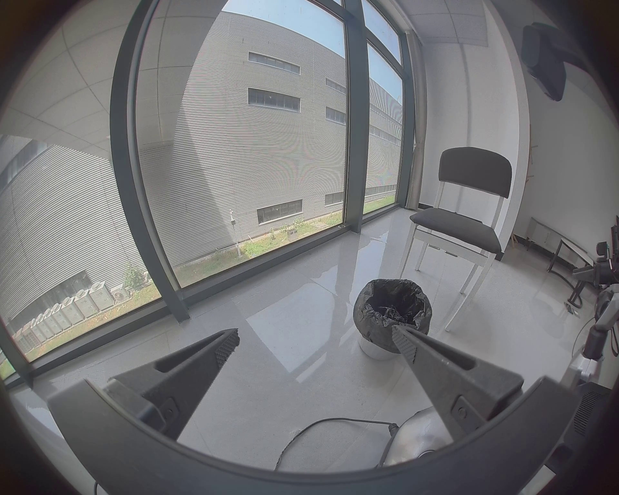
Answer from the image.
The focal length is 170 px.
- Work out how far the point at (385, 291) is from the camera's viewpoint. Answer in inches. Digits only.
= 21.2
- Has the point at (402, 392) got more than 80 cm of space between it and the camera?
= no
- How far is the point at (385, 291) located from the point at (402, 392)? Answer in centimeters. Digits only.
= 35.7
